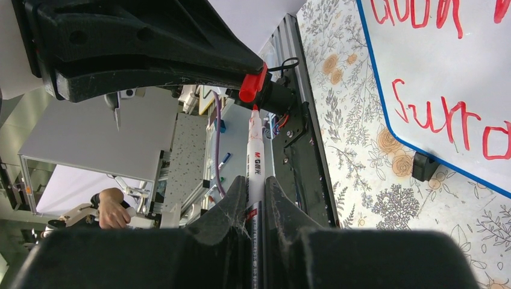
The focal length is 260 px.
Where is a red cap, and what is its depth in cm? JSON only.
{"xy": [254, 80], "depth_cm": 18.3}
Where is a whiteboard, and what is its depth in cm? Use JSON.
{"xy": [440, 58], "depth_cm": 19.3}
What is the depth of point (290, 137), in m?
0.53
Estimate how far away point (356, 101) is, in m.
0.41
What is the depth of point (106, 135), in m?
2.22
